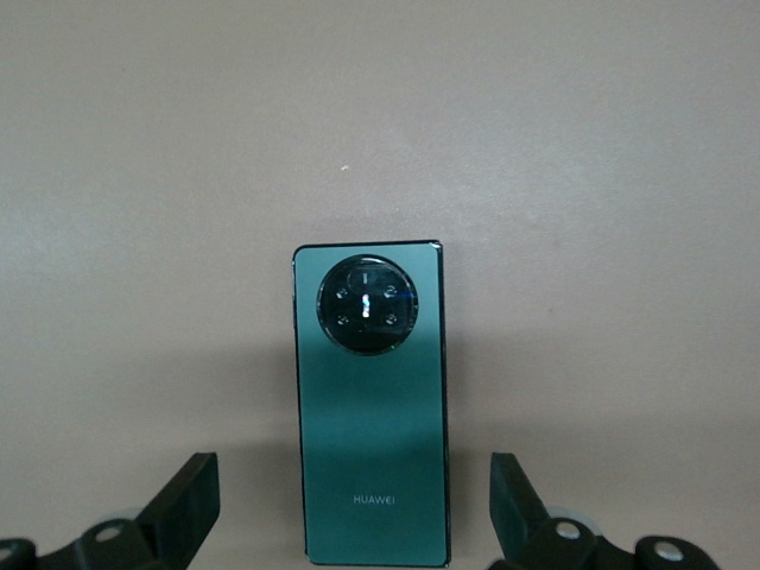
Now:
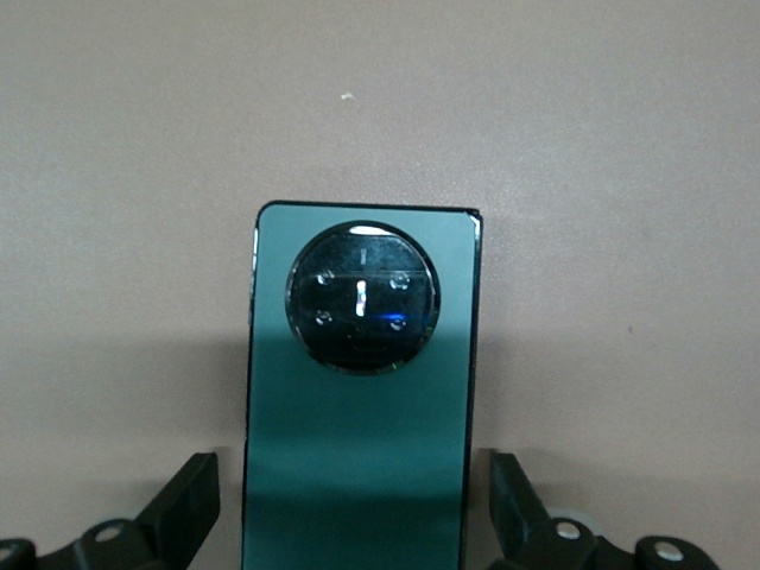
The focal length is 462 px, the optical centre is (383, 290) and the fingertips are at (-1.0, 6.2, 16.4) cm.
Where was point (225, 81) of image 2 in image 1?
[260, 162]
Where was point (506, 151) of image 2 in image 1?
[456, 195]
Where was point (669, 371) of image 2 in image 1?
[580, 336]
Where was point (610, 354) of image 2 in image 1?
[538, 328]
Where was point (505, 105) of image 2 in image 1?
[452, 162]
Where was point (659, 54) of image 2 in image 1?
[556, 119]
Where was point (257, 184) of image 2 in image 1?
[289, 233]
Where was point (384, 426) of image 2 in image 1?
[388, 388]
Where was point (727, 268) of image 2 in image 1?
[614, 263]
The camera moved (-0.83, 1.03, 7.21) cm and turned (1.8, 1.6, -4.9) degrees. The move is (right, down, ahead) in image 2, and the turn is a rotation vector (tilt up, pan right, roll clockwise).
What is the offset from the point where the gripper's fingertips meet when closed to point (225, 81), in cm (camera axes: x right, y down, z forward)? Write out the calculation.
Match in image 1: (260, 162)
Lens distortion: small
Corrected for the turn = (260, 162) rotated by (-1.8, -1.6, 4.9) degrees = (258, 166)
Disparity in y = 166 − 81 = 85 px
Pixels from centre = 166 − 290 = -124 px
Depth = (focal length × move down − pixels from centre × move ahead) ÷ disparity = (462 × 1.03 − (-124) × 7.21) ÷ 85 = (475.86 − (-894.04)) ÷ 85 = 1369.9 ÷ 85 = 16.1 cm
Right of the camera = (x − centre x) × depth ÷ focal length = (225 − 383) × 16.1 ÷ 462 = -5.5 cm
Down from the camera = (y − centre y) × depth ÷ focal length = (81 − 290) × 16.1 ÷ 462 = -7.3 cm
From the fingertips = (right, down, depth) − fingertips = (-5.5, -7.3, 16.1) − (-1.0, 6.2, 16.4) = (-4.5, -13.5, -0.3) cm
Between the fingers? no
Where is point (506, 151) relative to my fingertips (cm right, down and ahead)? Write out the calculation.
Match in image 1: (456, 195)
Lens distortion: small
Corrected for the turn = (456, 195) rotated by (-1.8, -1.6, 4.9) degrees = (450, 216)
Disparity in y = 216 − 151 = 65 px
Pixels from centre = 216 − 290 = -74 px
Depth = (focal length × move down − pixels from centre × move ahead) ÷ disparity = (462 × 1.03 − (-74) × 7.21) ÷ 65 = (475.86 − (-533.54)) ÷ 65 = 1009.4 ÷ 65 = 15.5 cm
Right of the camera = (x − centre x) × depth ÷ focal length = (506 − 383) × 15.5 ÷ 462 = 4.1 cm
Down from the camera = (y − centre y) × depth ÷ focal length = (151 − 290) × 15.5 ÷ 462 = -4.7 cm
From the fingertips = (right, down, depth) − fingertips = (4.1, -4.7, 15.5) − (-1.0, 6.2, 16.4) = (5.1, -10.9, -0.9) cm
Between the fingers? no
